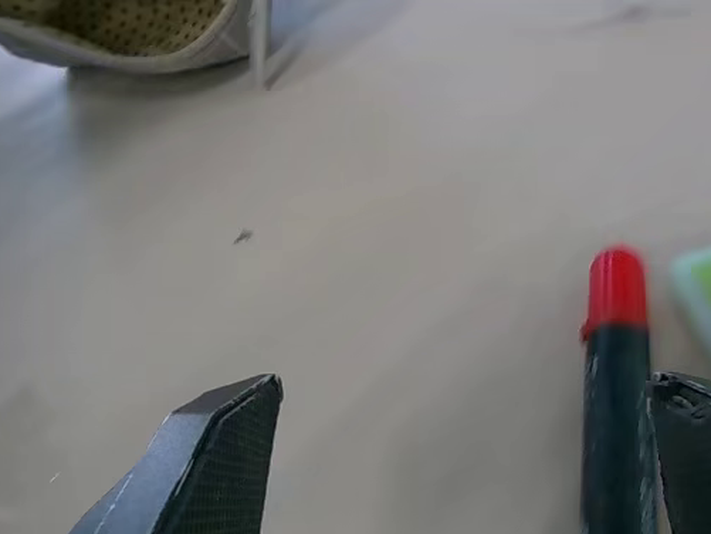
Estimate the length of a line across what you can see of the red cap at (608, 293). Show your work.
Physical span ≈ 1.5 cm
Endpoints: (589, 293), (645, 293)
Apparent span = 645 - 589 = 56 px
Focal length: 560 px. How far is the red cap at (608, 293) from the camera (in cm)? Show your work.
Depth = focal length * physical span / apparent span = 560 * 1.5 / 56 = 15.0 cm
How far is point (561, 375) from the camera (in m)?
0.154
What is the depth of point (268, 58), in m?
0.295
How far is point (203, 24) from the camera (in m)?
0.273
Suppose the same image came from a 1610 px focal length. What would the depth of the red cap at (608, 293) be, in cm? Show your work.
Depth = focal length * physical span / apparent span = 1610 * 1.5 / 56 = 43.1 cm
